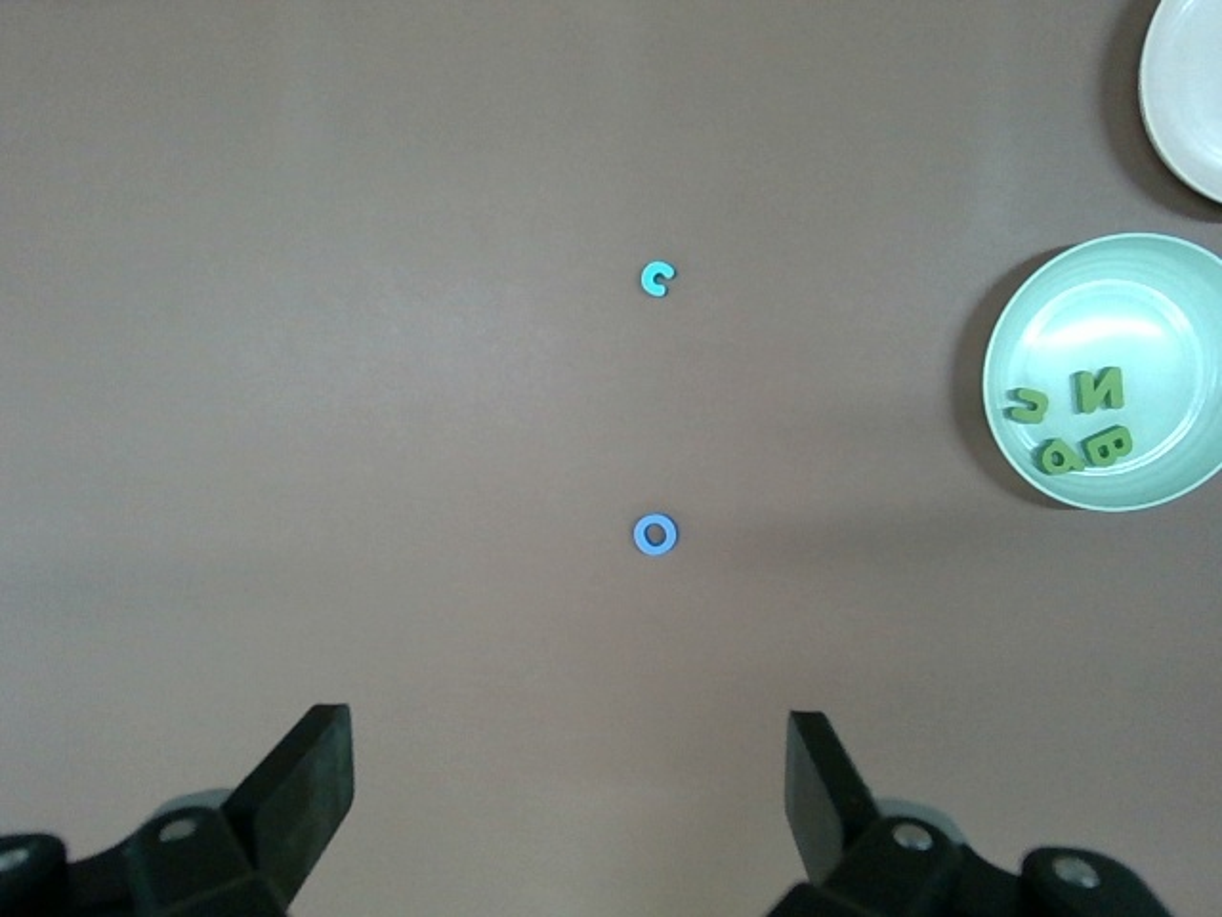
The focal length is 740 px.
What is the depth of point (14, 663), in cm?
63.5
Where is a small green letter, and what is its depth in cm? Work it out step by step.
Location: (1104, 447)
Opposite edges: (1088, 457), (1129, 437)
Size in the image = sqrt((1129 - 1088)^2 + (457 - 437)^2) = 46 px
True size ≈ 3.3 cm
Distance from the camera = focal length * true size / size in the image = 740 * 3.3 / 46 = 53.1 cm
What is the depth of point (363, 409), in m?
0.588
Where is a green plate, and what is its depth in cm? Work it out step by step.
Location: (1104, 344)
Opposite edges: (1102, 237), (1102, 509)
Size in the image = 509 - 237 = 272 px
True size ≈ 19.5 cm
Distance from the camera = focal length * true size / size in the image = 740 * 19.5 / 272 = 53.1 cm
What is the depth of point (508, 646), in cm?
60.7
